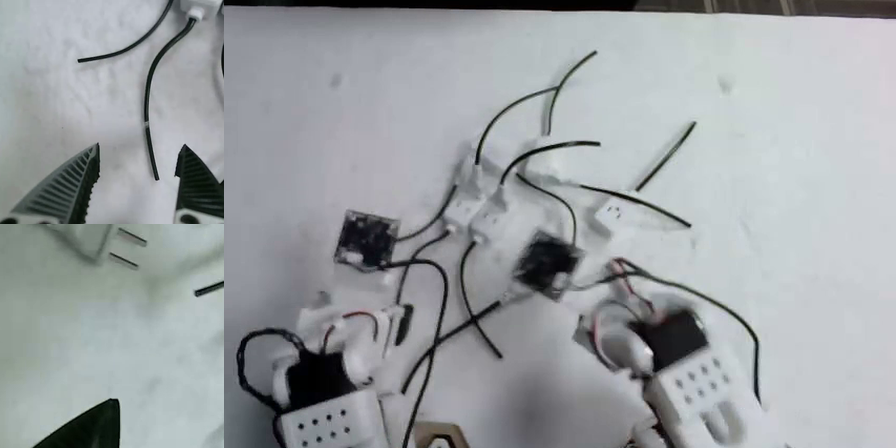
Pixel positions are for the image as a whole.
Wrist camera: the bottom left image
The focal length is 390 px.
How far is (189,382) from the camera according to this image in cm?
19.5

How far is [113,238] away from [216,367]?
0.083m

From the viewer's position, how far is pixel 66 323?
181 mm

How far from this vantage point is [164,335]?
192 millimetres

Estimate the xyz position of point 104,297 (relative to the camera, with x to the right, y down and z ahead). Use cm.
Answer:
(-0.4, -1.8, 18.5)

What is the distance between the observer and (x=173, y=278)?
19.3 centimetres

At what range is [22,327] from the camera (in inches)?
6.95

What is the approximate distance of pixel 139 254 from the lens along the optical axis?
0.620 feet

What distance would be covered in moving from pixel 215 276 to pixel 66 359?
0.285 ft

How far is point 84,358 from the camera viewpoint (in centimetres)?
18.3

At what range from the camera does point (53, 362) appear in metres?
0.180

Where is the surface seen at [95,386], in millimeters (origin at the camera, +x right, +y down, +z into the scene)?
(-8, 24, 184)

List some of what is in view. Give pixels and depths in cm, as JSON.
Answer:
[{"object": "loose white plug", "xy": [86, 231], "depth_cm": 18.3}]

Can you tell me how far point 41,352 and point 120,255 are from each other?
0.195 ft

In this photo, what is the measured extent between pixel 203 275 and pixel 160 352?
0.148 feet
